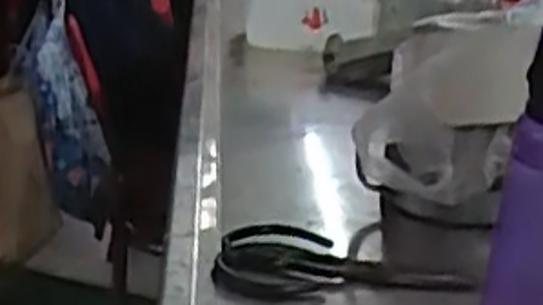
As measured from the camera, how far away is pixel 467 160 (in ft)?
3.00

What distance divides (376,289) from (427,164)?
0.14m

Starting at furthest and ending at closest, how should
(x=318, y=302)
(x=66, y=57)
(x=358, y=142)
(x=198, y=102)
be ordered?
1. (x=66, y=57)
2. (x=198, y=102)
3. (x=358, y=142)
4. (x=318, y=302)

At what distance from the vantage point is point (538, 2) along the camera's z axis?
0.85 meters

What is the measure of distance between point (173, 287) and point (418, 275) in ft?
0.64

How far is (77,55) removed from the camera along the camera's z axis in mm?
1457

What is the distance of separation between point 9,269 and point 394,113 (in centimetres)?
141.3

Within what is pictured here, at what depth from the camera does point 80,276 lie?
2110mm

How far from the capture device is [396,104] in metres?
0.83

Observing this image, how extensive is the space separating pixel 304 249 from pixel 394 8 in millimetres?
790

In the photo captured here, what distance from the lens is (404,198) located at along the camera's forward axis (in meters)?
0.93

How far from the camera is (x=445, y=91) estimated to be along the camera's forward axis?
0.84 m

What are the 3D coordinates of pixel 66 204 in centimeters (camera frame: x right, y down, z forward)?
(-28.6, 7.2, 147.1)

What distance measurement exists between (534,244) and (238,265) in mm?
229

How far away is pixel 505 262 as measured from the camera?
709 mm

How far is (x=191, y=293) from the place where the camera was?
747 millimetres

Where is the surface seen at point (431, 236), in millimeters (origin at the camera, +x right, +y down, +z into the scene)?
(141, 74, 913)

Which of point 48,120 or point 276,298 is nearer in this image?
point 276,298

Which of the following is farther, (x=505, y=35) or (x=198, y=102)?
(x=198, y=102)

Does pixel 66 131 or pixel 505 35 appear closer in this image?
pixel 505 35

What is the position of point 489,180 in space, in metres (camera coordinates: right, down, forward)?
(0.171, 0.022, 0.814)

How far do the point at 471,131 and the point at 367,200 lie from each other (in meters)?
0.12

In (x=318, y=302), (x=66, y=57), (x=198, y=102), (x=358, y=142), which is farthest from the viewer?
(x=66, y=57)
